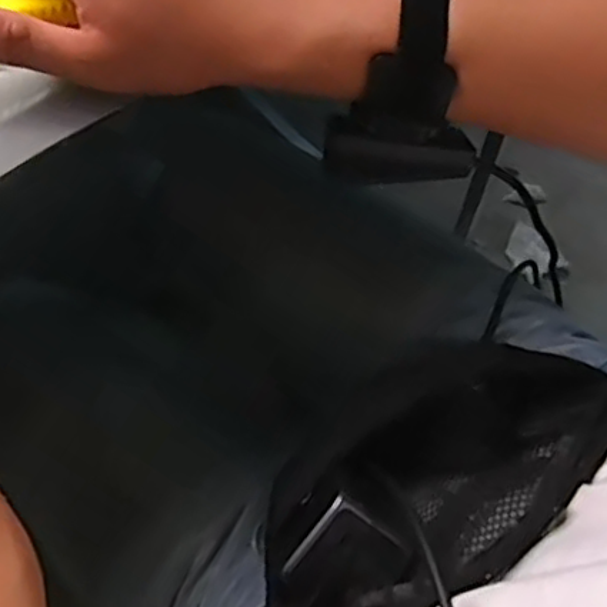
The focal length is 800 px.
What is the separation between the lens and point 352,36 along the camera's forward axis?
0.32 metres

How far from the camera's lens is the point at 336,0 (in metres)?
0.33

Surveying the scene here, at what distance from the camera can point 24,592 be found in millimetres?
253

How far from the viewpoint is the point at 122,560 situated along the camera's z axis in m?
0.59

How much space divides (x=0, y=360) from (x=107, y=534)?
15.2cm

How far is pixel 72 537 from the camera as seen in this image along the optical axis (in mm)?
598

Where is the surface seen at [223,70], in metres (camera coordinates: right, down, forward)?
(-0.034, -0.100, 0.330)

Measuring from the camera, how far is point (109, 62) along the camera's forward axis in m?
0.32

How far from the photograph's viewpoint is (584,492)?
0.36 meters

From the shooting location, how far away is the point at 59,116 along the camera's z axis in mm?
350

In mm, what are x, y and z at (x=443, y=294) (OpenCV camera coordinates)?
(99, -8, 573)

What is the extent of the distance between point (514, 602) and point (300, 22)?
24.3 centimetres

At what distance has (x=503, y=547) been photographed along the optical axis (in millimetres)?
357

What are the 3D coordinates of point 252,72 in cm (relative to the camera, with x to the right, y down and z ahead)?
(-2.2, -9.9, 32.9)
